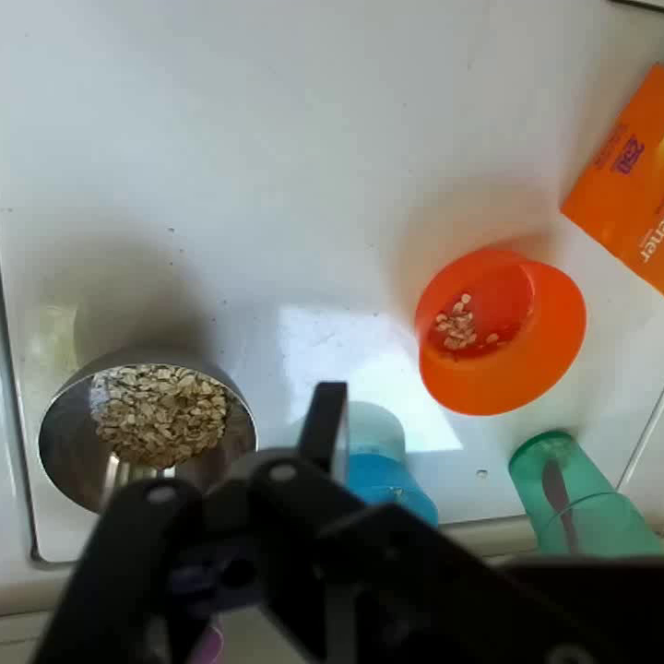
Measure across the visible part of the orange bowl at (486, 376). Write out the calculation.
Actual span ≈ 11.4 cm
Edge pixels: (500, 250), (500, 412)
Span in pixels = 412 − 250 = 162 px
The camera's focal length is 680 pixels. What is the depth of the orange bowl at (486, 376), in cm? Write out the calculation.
Depth = focal length × actual span ÷ span in pixels = 680 × 11.4 ÷ 162 = 47.9 cm
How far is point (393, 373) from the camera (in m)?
0.494
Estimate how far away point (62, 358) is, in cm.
41.9
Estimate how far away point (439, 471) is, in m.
0.561
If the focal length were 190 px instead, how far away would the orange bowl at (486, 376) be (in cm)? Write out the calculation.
Depth = focal length × actual span ÷ span in pixels = 190 × 11.4 ÷ 162 = 13.4 cm
